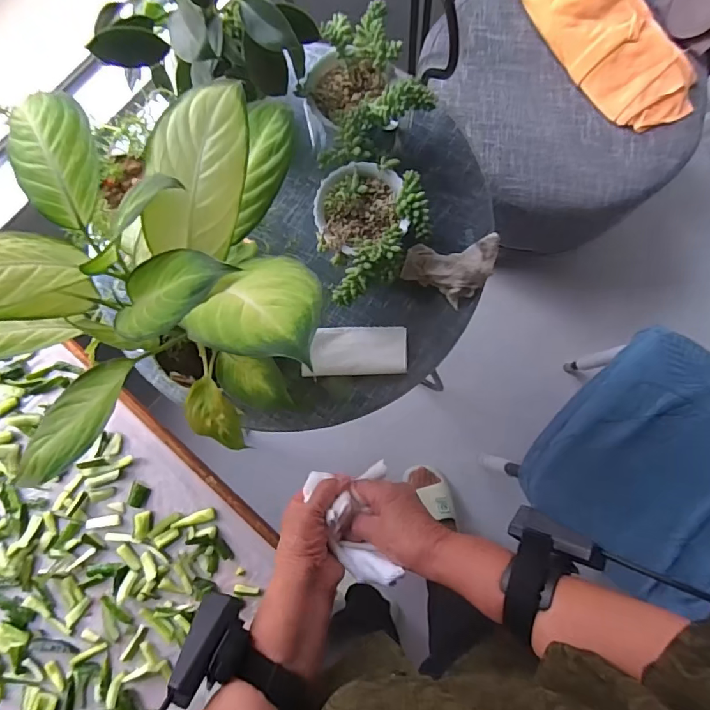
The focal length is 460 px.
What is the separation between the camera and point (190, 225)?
37.2 cm

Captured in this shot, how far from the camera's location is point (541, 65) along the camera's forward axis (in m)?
0.871

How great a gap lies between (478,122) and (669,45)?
1.165 ft

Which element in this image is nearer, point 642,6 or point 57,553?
point 57,553

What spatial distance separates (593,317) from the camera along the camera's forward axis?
4.863ft

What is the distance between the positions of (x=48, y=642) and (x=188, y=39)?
0.757m

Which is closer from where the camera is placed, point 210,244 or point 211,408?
point 210,244

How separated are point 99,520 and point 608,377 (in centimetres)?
82.1

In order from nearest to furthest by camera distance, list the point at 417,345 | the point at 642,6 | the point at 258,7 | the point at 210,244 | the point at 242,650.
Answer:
the point at 242,650 → the point at 210,244 → the point at 258,7 → the point at 417,345 → the point at 642,6

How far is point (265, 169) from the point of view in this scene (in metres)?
0.404

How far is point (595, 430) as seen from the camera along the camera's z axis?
2.451 ft

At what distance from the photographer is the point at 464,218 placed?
65.2 cm

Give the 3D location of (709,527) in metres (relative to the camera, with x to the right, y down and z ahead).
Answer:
(0.556, 0.271, 0.721)

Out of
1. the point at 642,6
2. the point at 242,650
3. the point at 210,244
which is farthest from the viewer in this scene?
the point at 642,6

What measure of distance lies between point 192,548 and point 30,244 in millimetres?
454

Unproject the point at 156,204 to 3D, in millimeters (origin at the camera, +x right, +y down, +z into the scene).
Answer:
(-155, -117, 359)

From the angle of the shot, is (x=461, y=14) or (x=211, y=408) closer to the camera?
(x=211, y=408)

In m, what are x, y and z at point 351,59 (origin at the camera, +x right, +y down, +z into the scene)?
(-0.004, -0.373, 0.579)

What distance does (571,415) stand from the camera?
0.774m

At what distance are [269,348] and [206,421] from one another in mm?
273

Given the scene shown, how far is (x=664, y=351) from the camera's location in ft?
2.484

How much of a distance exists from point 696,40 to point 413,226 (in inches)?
29.38

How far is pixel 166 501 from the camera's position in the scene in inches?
25.89
